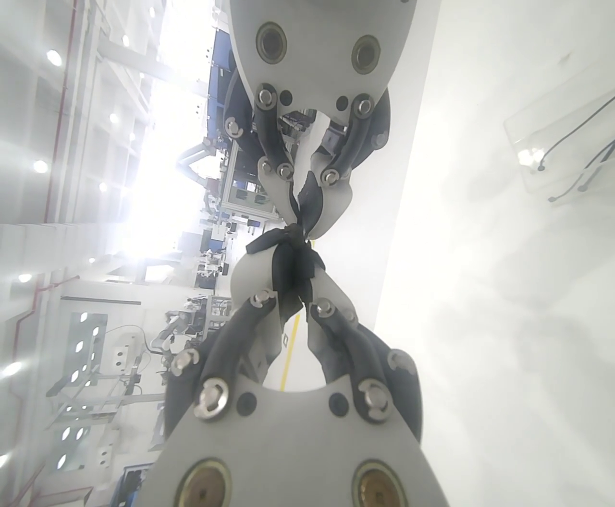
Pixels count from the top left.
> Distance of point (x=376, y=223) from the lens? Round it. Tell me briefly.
It's roughly 56 inches from the lens.
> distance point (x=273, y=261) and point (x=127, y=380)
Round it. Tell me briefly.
Roughly 190 inches.
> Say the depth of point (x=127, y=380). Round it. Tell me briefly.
Close to 138 inches.
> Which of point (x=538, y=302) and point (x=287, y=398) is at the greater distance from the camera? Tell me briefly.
That would be point (x=538, y=302).
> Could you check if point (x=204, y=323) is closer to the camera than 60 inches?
No
